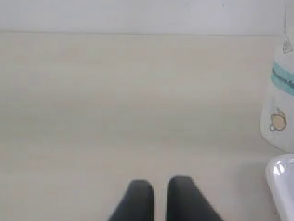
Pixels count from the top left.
How far is the spot at 202,159 from me, looking through this camera? [cm] No need to be exact. Leave out the unit. -> 42
How far is the spot at 58,188 from me, looking through this camera? [cm] No need to be exact. Leave out the unit. -> 38
How far is the spot at 234,25 from me, looking through this camera? [cm] No need to be exact. Leave out the unit. -> 67
How far is the spot at 170,1 from me, looking through this camera? [cm] No need to be exact. Leave out the unit. -> 65
How far is the spot at 130,204 from me, looking through this camera? [cm] No need to be exact. Leave out the unit. -> 10
How far is the spot at 179,62 from me, looking through this camera? [cm] No need to be exact. Leave out the unit. -> 60
